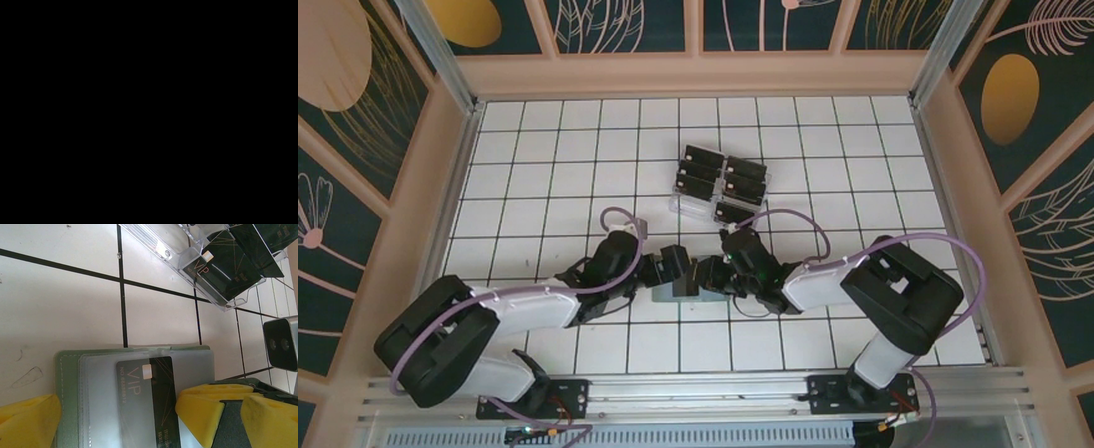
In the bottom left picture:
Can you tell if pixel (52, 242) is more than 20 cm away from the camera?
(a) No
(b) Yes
(a) No

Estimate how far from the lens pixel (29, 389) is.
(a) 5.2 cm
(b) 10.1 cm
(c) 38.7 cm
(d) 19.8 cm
(b) 10.1 cm

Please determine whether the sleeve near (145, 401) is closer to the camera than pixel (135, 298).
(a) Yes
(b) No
(a) Yes

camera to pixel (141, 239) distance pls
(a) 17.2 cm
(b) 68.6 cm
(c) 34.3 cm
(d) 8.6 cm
(a) 17.2 cm

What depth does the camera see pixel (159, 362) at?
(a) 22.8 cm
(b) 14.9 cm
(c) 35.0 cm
(b) 14.9 cm

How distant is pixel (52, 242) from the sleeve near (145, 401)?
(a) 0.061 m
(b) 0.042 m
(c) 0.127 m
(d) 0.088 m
(c) 0.127 m

